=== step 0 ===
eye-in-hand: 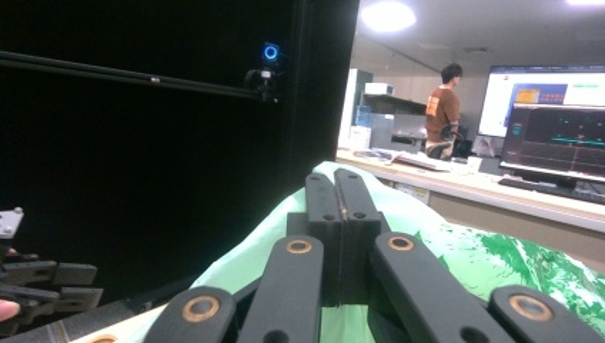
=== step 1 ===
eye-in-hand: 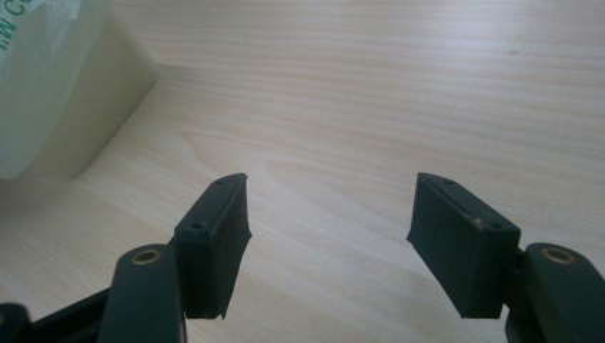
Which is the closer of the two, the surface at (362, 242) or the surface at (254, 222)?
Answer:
the surface at (362, 242)
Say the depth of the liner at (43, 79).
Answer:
0.6 feet
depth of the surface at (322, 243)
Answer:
0.5 feet
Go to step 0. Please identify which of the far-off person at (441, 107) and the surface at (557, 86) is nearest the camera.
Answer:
the far-off person at (441, 107)
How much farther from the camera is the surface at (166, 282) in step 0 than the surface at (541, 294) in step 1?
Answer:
4.6 feet
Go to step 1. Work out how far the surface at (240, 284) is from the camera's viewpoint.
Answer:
0.5 feet
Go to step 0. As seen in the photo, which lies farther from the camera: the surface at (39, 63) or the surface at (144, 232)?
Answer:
the surface at (144, 232)
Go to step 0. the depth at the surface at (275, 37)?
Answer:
4.9 feet
